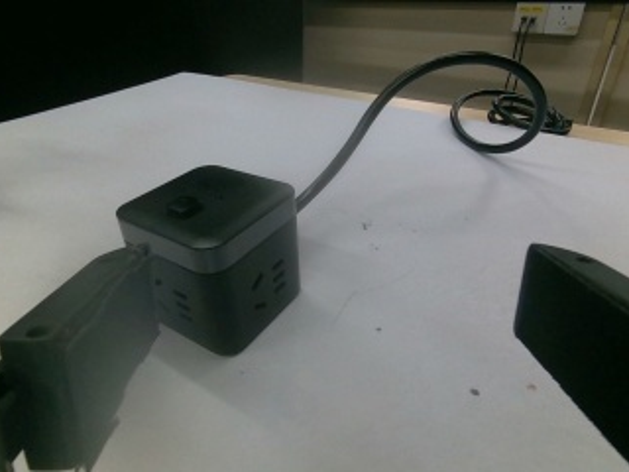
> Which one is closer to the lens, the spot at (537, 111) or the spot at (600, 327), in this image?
spot at (600, 327)
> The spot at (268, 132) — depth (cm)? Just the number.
40.9
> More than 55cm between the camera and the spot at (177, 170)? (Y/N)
N.
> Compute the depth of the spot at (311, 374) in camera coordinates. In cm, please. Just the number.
17.2
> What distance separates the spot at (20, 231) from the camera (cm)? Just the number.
27.2
